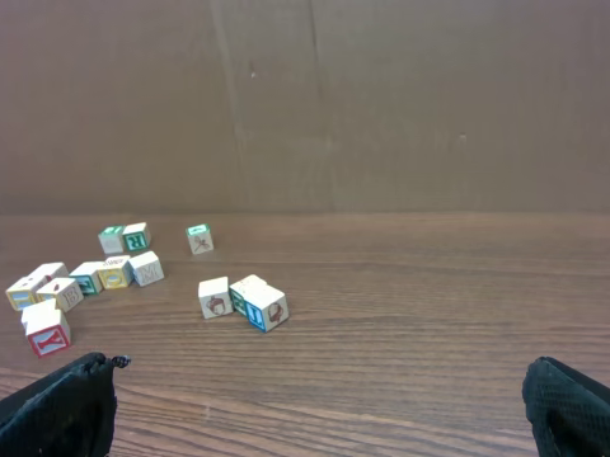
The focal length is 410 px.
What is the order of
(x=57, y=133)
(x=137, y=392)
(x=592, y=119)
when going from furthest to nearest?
(x=57, y=133) → (x=592, y=119) → (x=137, y=392)

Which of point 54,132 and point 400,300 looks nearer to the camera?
point 400,300

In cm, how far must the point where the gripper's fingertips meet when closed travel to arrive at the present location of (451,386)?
26.2

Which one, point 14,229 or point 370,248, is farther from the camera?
point 14,229

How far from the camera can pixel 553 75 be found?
0.486 meters

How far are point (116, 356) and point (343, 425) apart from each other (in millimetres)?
239

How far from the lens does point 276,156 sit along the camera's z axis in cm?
64.9

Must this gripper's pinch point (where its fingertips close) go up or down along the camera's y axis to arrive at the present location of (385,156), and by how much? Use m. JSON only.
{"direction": "up", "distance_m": 0.139}

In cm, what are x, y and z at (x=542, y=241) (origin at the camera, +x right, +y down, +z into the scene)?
(29.0, 1.6, 48.6)

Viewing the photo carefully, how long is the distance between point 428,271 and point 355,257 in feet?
0.312

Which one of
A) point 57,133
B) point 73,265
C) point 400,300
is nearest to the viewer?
point 400,300

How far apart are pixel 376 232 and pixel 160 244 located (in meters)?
0.325

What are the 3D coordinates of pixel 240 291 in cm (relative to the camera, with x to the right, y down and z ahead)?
(-6.5, 6.4, 42.8)

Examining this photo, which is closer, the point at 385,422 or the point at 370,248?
the point at 385,422

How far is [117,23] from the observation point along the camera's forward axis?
25.02 inches

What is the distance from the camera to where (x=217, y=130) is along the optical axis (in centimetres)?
66.1

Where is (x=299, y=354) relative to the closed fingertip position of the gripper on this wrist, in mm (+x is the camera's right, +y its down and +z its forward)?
(-10, 80, 279)

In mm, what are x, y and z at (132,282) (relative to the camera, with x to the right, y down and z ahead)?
(-218, 69, 539)

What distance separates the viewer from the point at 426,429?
0.285m

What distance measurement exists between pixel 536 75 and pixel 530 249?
0.712ft

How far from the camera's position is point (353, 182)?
628 millimetres

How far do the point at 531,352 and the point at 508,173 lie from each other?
0.298m

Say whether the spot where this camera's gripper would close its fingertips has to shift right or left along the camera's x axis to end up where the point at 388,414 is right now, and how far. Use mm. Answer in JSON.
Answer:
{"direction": "right", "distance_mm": 57}

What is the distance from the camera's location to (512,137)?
1.743ft

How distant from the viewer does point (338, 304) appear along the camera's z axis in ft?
1.422

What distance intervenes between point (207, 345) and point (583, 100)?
20.59 inches

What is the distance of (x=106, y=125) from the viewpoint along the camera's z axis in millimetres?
729
